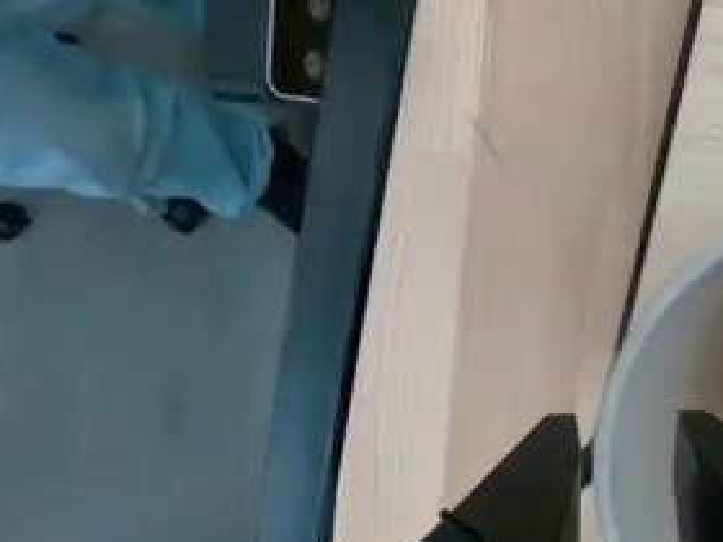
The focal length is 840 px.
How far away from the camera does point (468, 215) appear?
0.290 m

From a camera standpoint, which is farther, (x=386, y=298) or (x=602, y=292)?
(x=386, y=298)

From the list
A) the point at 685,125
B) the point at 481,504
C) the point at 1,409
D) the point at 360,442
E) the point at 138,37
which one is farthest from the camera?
the point at 1,409

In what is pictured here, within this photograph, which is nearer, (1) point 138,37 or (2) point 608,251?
(2) point 608,251

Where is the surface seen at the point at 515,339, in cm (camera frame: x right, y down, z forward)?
(5.3, 2.4, 28.5)

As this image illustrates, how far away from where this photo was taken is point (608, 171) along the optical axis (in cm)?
26.1

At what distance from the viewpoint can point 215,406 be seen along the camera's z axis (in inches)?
57.91

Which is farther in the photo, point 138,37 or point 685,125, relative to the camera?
point 138,37

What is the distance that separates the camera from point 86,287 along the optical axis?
62.77 inches

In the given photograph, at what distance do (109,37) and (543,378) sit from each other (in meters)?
1.252

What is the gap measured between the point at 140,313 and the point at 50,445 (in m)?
0.368

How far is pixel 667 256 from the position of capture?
8.36 inches

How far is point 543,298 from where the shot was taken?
27.8 cm

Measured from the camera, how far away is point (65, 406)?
5.467 ft

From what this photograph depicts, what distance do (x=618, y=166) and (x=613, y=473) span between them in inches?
6.47

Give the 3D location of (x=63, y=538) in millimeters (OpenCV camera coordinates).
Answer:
(-551, 510, 1715)

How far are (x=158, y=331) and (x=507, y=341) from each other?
4.230ft

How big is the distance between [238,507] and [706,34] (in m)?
1.379

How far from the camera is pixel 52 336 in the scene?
5.446 feet

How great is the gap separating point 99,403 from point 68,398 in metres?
0.074

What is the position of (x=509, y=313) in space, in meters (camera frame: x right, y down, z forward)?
(0.052, 0.015, 0.286)

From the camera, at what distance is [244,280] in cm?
140.3

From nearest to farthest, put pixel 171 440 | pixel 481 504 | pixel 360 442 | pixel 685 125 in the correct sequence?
pixel 481 504 → pixel 685 125 → pixel 360 442 → pixel 171 440
